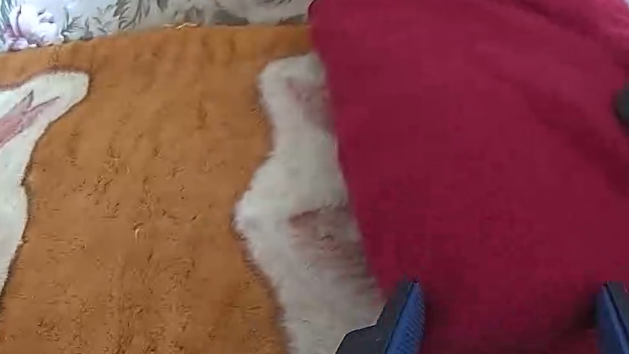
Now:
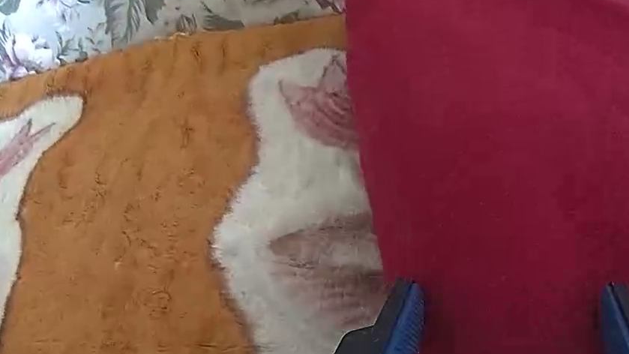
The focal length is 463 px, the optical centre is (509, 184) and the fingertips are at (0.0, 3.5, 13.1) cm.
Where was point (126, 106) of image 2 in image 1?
[135, 87]
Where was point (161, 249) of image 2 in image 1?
[182, 219]
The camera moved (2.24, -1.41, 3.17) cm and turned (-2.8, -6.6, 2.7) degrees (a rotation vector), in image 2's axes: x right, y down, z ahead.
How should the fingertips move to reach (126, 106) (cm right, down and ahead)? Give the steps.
In image 1: (135, 87)
Lens distortion: too large to triangulate
Estimated depth ≈ 20.7 cm
Right of the camera ≈ -23.3 cm
Down from the camera ≈ -4.8 cm
Offset = (right, down, depth) − fingertips = (-23.3, -4.8, 20.7) − (0.0, 3.5, 13.1) = (-23.3, -8.3, 7.6) cm
Between the fingers? no
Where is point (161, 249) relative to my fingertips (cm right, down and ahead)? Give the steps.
In image 1: (182, 219)
Lens distortion: too large to triangulate
Estimated depth ≈ 15.5 cm
Right of the camera ≈ -14.8 cm
Down from the camera ≈ 2.8 cm
Offset = (right, down, depth) − fingertips = (-14.8, 2.8, 15.5) − (0.0, 3.5, 13.1) = (-14.8, -0.7, 2.4) cm
Between the fingers? no
